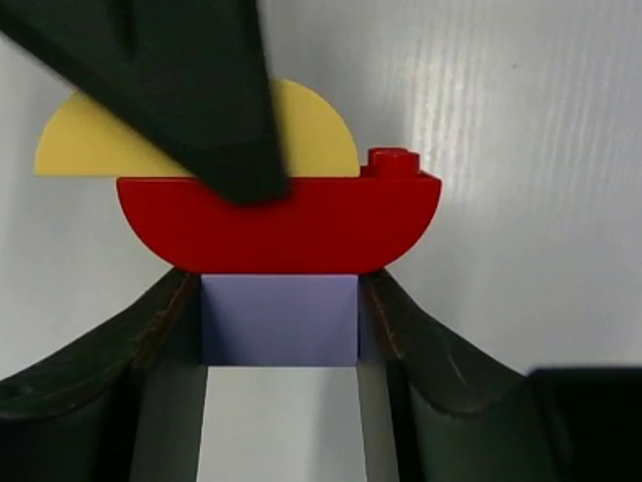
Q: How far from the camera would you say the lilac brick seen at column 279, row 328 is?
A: 13.1 cm
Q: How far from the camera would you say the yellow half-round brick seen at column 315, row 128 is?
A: 11.9 cm
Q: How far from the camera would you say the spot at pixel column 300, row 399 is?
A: 28.3 cm
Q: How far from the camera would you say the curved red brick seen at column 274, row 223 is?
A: 12.4 cm
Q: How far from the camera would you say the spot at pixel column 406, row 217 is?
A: 12.4 cm
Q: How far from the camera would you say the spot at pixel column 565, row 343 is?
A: 25.7 cm
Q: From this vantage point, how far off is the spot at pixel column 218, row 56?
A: 11.1 cm
